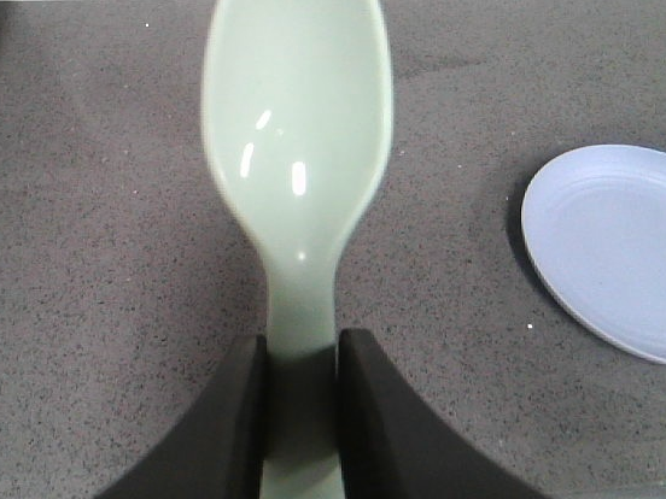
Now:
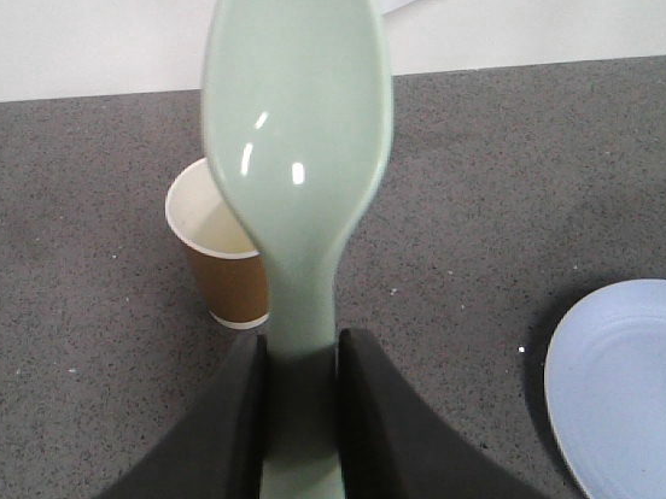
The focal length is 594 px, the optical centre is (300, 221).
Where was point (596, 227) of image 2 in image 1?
[581, 114]
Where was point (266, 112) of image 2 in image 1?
moved
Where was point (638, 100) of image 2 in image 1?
[629, 22]
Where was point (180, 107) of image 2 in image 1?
hidden
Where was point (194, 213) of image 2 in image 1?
hidden
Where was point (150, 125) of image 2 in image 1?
[200, 23]
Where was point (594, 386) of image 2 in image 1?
[565, 223]
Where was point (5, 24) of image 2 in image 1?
out of view
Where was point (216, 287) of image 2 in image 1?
hidden
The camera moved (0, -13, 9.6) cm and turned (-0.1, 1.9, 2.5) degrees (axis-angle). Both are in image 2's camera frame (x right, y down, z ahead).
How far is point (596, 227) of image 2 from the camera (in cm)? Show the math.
In image 1: (581, 114)
Lens distortion: small
With the camera's turn undone = (581, 114) rotated by (0.1, -1.9, -2.5) degrees = (553, 103)
Disparity in y = 103 - 227 = -124 px
Pixels from centre = 103 - 221 = -118 px
Depth = (focal length * move down - pixels from centre * move ahead) / disparity = (594 * (-13) - (-118) * 9.6) / (-124) = (-7722 - (-1132.8)) / (-124) = -6589.2 / (-124) = 53.1 cm
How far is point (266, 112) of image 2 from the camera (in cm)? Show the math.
In image 1: it moved, so can't triangulate
Estimated depth ≈ 12.5 cm
